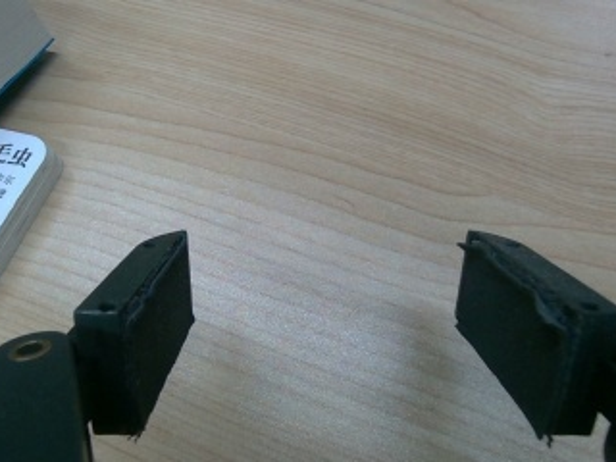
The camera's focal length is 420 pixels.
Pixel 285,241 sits 136 millimeters from the camera.
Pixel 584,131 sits 151 millimeters from the camera.
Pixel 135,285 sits 69 millimeters from the camera.
